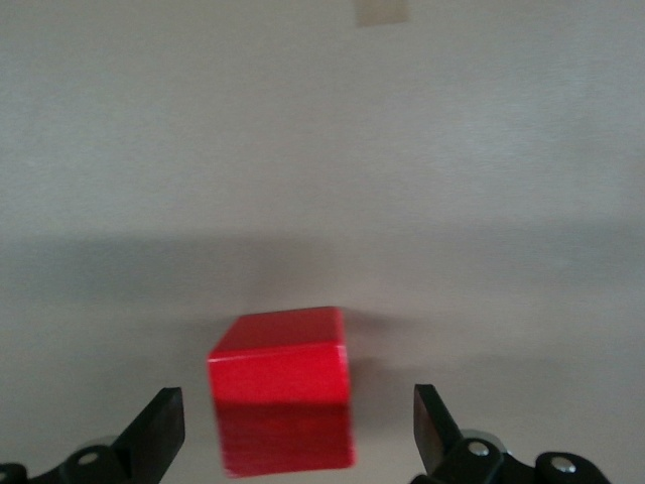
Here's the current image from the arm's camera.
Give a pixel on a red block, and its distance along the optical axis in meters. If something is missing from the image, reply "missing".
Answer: 283,389, 0.142m
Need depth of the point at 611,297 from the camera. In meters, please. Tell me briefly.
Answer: 0.182m.
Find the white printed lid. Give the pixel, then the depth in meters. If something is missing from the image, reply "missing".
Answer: missing
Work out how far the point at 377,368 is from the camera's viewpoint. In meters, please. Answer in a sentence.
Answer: Its depth is about 0.186m.
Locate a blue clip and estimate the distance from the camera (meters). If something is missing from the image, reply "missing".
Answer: missing
